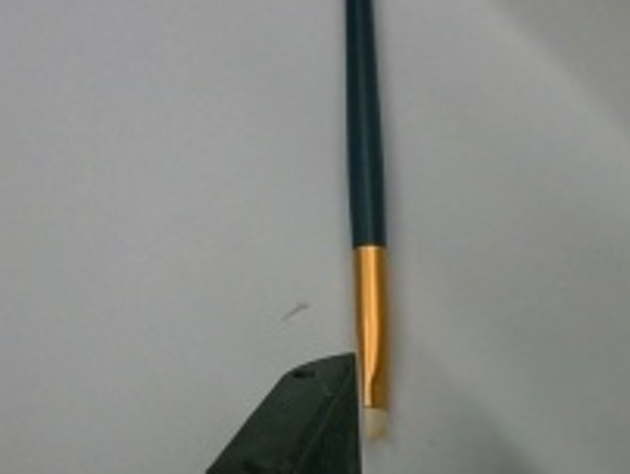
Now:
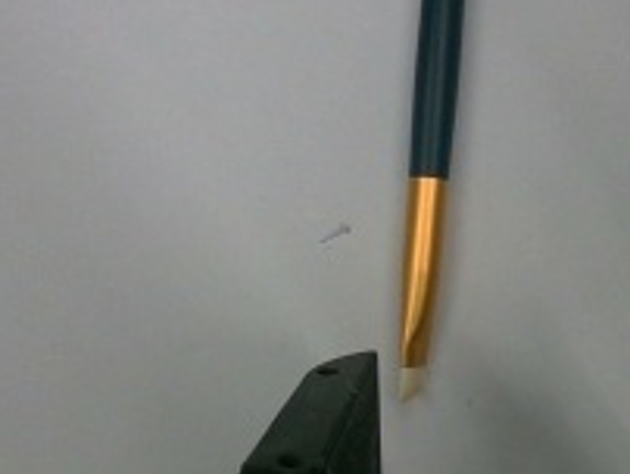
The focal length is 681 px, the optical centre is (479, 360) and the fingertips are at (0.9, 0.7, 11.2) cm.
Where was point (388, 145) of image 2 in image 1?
[335, 231]
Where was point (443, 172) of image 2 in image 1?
[380, 240]
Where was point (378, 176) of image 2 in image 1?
[329, 259]
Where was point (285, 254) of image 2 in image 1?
[250, 333]
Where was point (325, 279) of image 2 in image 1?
[288, 349]
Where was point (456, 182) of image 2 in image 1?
[395, 251]
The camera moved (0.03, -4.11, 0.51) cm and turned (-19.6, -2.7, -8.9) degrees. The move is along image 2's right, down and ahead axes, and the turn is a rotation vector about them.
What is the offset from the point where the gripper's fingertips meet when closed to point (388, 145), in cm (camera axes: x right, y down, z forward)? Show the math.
Same point in image 1: (335, 231)
Lens distortion: small
With the camera's turn undone = (335, 231) rotated by (19.6, 2.7, 8.9) degrees = (395, -58)
Parallax in y = -58 - 145 = -203 px
Pixels from centre = -58 - 360 = -418 px
Depth = (focal length * move down - pixels from centre * move ahead) / parallax = (681 * (-4.11) - (-418) * 0.51) / (-203) = (-2798.91 - (-213.18)) / (-203) = -2585.73 / (-203) = 12.7 cm
Right of the camera = (x - centre x) * depth / focal length = (388 - 479) * 12.7 / 681 = -1.7 cm
Down from the camera = (y - centre y) * depth / focal length = (145 - 360) * 12.7 / 681 = -4.0 cm
From the fingertips = (right, down, depth) - fingertips = (-1.7, -4.0, 12.7) - (0.9, 0.7, 11.2) = (-2.6, -4.7, 1.5) cm
Between the fingers? no
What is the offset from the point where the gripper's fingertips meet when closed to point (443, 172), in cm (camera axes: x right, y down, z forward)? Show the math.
Same point in image 1: (380, 240)
Lens distortion: small
With the camera's turn undone = (380, 240) rotated by (19.6, 2.7, 8.9) degrees = (444, -38)
Parallax in y = -38 - 172 = -210 px
Pixels from centre = -38 - 360 = -398 px
Depth = (focal length * move down - pixels from centre * move ahead) / parallax = (681 * (-4.11) - (-398) * 0.51) / (-210) = (-2798.91 - (-202.98)) / (-210) = -2595.93 / (-210) = 12.4 cm
Right of the camera = (x - centre x) * depth / focal length = (443 - 479) * 12.4 / 681 = -0.7 cm
Down from the camera = (y - centre y) * depth / focal length = (172 - 360) * 12.4 / 681 = -3.4 cm
From the fingertips = (right, down, depth) - fingertips = (-0.7, -3.4, 12.4) - (0.9, 0.7, 11.2) = (-1.6, -4.1, 1.2) cm
Between the fingers? no
